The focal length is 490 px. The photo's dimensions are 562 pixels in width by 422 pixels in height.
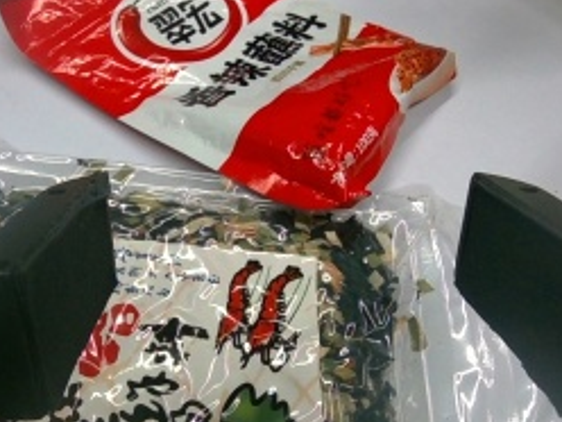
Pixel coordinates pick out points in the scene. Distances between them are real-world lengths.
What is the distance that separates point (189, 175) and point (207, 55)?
3.50 inches

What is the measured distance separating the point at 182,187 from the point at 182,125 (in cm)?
3.5

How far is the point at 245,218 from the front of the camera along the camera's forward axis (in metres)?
0.201

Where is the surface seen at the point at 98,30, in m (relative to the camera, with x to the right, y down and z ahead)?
(-0.096, -0.095, 0.255)

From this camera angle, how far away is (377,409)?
165 millimetres

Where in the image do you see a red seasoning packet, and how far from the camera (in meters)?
(230, 57), 0.267 meters

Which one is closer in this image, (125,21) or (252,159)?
(252,159)

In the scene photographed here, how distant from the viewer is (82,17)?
25.7 cm

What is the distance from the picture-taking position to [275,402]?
0.158m

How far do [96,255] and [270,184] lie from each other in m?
0.116

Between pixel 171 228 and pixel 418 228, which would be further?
pixel 418 228

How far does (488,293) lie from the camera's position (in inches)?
3.93

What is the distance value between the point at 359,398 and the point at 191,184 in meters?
0.107

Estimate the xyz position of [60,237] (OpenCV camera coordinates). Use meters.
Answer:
(-0.037, 0.004, 0.080)

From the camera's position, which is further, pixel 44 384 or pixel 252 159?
pixel 252 159

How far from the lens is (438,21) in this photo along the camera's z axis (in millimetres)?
317

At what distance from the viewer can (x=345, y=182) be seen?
0.654 feet

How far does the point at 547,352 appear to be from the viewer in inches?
3.33
